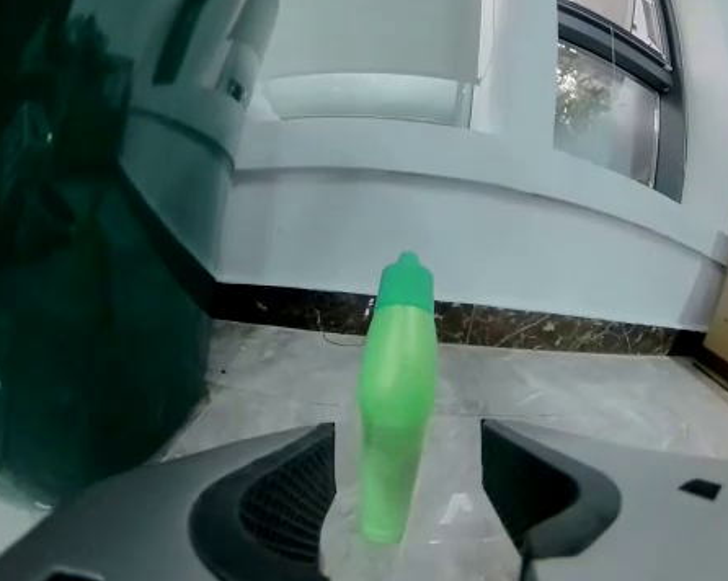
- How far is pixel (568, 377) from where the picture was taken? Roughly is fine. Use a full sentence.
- The range from the camera to pixel (568, 377) is 37cm.
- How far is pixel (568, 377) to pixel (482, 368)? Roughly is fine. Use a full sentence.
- Between pixel (568, 377) and pixel (482, 368), the distance is 19cm.
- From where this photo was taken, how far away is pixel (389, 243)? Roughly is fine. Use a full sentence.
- Measured from the camera, pixel (389, 243) is 47cm away.
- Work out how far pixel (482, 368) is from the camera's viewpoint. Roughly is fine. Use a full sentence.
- Pixel (482, 368) sits 42cm from the camera.
